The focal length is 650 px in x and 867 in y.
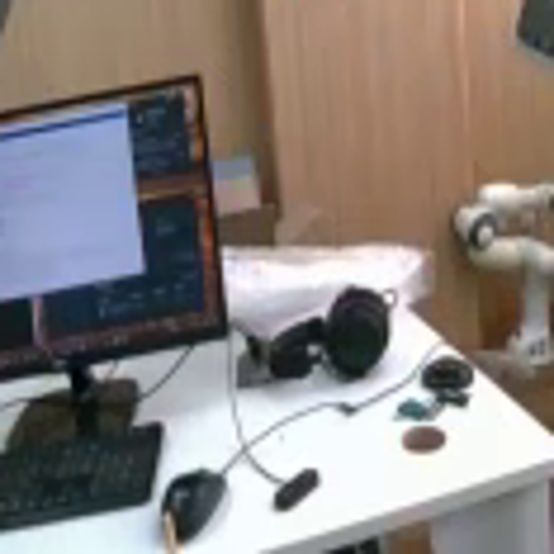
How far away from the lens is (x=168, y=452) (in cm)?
95.5

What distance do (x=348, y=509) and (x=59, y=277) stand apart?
1.756 ft

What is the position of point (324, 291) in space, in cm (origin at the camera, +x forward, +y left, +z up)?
(114.8, -8.3, -1.7)

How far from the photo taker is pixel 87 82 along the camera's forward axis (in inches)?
103.63

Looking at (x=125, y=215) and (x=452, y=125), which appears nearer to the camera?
(x=125, y=215)

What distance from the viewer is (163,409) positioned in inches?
42.14

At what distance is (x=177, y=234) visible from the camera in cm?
103.2

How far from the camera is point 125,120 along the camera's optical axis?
101.9 centimetres

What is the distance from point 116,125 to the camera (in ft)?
3.343

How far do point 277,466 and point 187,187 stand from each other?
35.8 centimetres

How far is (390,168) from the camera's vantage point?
270.6 cm

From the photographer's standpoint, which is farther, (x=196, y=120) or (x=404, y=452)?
(x=196, y=120)

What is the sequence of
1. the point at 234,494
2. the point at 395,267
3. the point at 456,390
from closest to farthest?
the point at 234,494, the point at 456,390, the point at 395,267

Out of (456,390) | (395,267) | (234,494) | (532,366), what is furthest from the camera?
(532,366)

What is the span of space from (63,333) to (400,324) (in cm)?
59.6

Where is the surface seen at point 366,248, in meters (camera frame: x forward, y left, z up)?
(1.249, -0.172, 0.043)

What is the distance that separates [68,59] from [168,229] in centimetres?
182.0

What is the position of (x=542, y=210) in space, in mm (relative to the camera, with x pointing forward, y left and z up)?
(2698, -1108, 212)

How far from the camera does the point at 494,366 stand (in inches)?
105.43

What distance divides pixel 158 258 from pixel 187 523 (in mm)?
358

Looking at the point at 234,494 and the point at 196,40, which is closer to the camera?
the point at 234,494

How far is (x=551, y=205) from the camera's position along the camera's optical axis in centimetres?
265.3

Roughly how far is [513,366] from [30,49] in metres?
2.185
